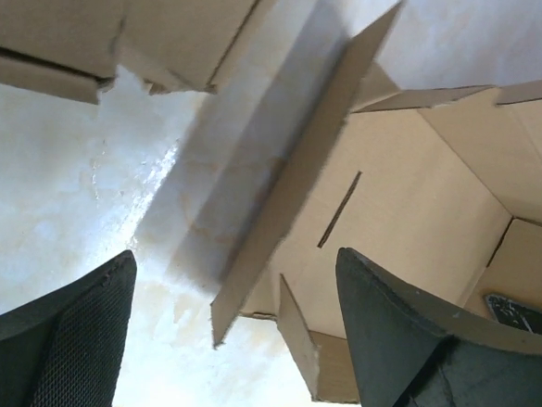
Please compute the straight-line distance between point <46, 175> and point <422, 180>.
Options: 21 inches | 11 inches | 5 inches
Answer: 11 inches
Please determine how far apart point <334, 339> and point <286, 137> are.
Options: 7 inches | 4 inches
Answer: 7 inches
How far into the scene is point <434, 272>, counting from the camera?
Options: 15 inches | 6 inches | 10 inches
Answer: 15 inches
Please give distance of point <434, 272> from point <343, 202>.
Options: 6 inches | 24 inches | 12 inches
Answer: 6 inches
